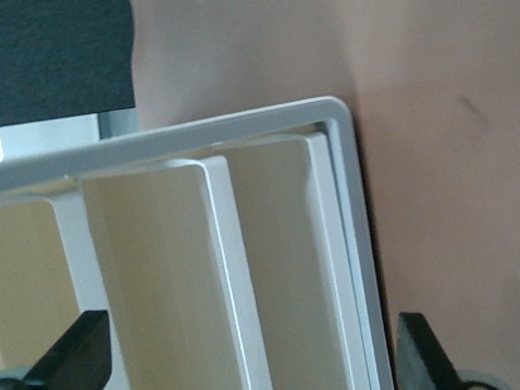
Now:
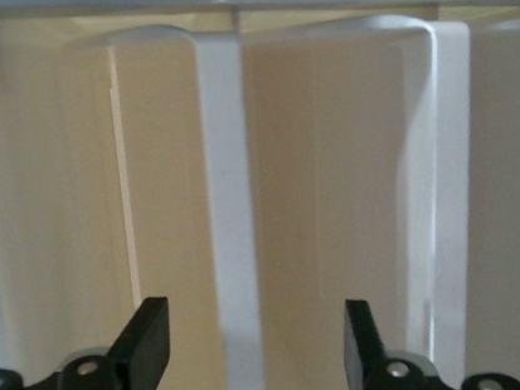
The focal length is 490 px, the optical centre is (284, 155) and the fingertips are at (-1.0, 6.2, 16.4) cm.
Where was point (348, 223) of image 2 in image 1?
[184, 287]
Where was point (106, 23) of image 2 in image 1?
out of view
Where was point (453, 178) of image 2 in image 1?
[235, 250]
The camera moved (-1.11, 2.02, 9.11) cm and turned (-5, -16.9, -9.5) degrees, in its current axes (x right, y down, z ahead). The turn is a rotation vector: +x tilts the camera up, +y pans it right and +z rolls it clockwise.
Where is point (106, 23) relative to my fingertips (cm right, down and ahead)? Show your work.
In image 1: out of view, so can't triangulate
Depth by eye ≈ 14.4 cm
Right of the camera = (x - centre x) * depth / focal length = (106 - 284) * 14.4 / 490 = -5.2 cm
Down from the camera = (y - centre y) * depth / focal length = (23 - 155) * 14.4 / 490 = -3.9 cm
Offset = (right, down, depth) - fingertips = (-5.2, -3.9, 14.4) - (-1.0, 6.2, 16.4) = (-4.2, -10.1, -2.0) cm
Between the fingers? no
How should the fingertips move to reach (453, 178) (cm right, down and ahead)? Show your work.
In image 1: (235, 250)
Lens distortion: small
Without the rotation = (235, 250) rotated by (5, 16.9, 9.5) degrees = (368, 210)
Disparity in x = 368 - 453 = -85 px
Pixels from centre = 368 - 284 = 84 px
Depth = (focal length * move right - pixels from centre * move ahead) / disparity = (490 * (-1.11) - 84 * 9.11) / (-85) = (-543.9 - 765.24) / (-85) = -1309.14 / (-85) = 15.4 cm
Right of the camera = (x - centre x) * depth / focal length = (453 - 284) * 15.4 / 490 = 5.3 cm
Down from the camera = (y - centre y) * depth / focal length = (178 - 155) * 15.4 / 490 = 0.7 cm
Offset = (right, down, depth) - fingertips = (5.3, 0.7, 15.4) - (-1.0, 6.2, 16.4) = (6.3, -5.5, -1.0) cm
Between the fingers? no
